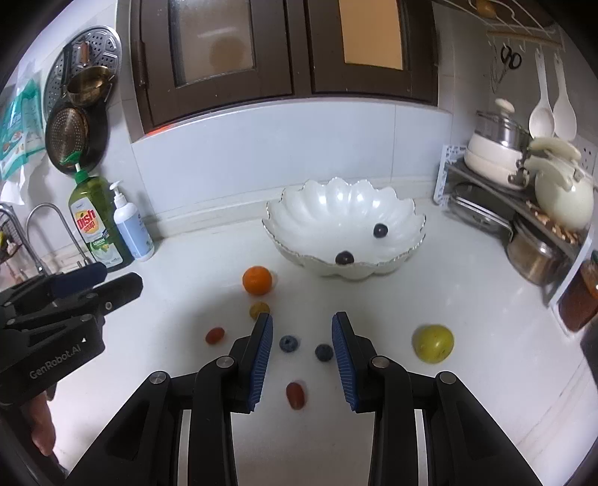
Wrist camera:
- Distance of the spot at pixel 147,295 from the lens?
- about 35.4 cm
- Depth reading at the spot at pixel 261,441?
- about 18.4 cm
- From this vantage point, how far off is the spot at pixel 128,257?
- about 42.5 cm
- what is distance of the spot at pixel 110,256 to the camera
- about 38.8 cm
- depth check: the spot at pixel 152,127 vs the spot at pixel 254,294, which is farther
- the spot at pixel 152,127
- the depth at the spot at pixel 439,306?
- about 29.7 cm
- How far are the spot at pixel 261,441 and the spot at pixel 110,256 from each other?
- about 48.3 cm
